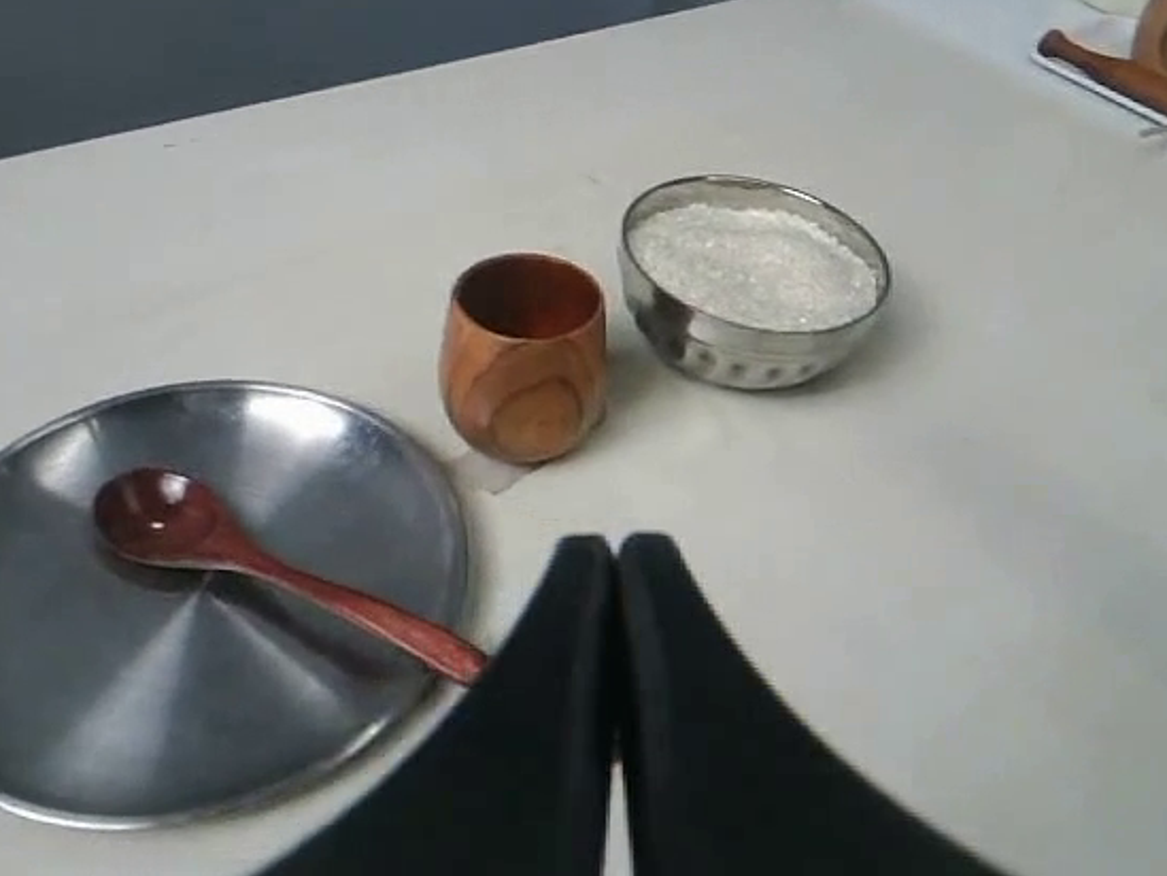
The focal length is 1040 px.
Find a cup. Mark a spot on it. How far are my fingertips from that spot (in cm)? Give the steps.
Where the fingertips would meet: pixel (615, 613), depth ≈ 12.0 cm
Cup: pixel (523, 349), depth ≈ 42.9 cm
Forward = object depth - fingertip depth = 42.9 - 12.0 = 30.9 cm
Right of the fingertips ≈ -3.3 cm
Down from the fingertips ≈ -2.6 cm
Distance = √(forward² + right² + down²) = √(30.9² + (-3.3)² + (-2.6)²) = 31.2 cm
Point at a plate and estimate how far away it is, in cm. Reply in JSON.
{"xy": [107, 696], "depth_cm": 36.2}
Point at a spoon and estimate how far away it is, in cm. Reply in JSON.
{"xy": [164, 519], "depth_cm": 41.5}
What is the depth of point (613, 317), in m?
0.57
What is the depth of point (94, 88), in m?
0.89
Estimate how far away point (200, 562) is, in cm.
39.8
